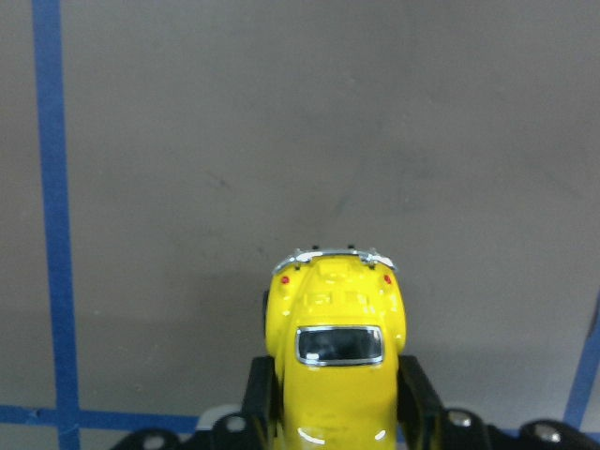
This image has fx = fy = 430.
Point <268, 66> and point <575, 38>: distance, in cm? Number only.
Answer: 11.8
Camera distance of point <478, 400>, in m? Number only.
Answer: 0.203
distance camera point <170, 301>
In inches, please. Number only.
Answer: 7.4
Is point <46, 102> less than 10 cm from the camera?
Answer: no
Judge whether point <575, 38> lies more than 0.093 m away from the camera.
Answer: yes
